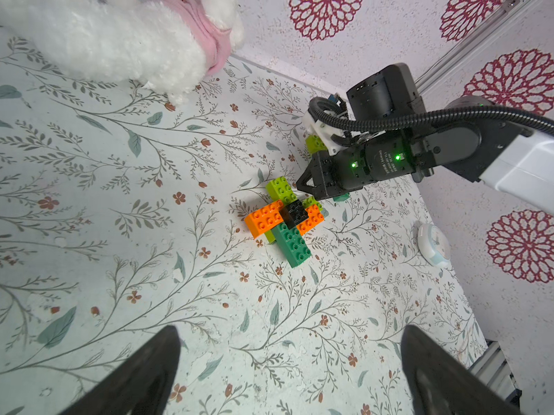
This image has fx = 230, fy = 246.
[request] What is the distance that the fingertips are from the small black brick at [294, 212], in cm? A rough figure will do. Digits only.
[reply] 26
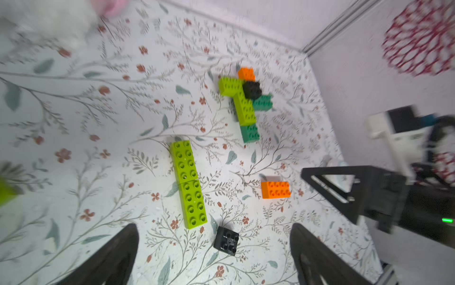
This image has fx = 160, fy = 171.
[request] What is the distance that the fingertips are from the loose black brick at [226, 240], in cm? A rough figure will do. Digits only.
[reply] 20
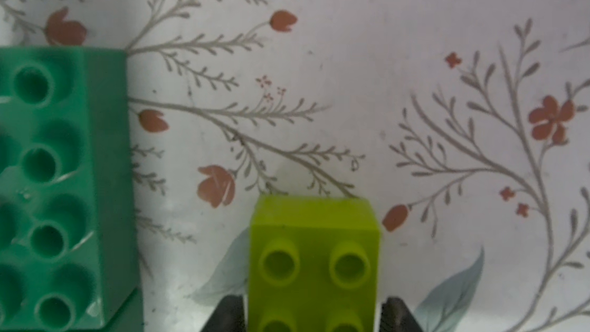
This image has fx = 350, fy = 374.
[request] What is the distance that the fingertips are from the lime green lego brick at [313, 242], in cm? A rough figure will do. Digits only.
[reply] 3
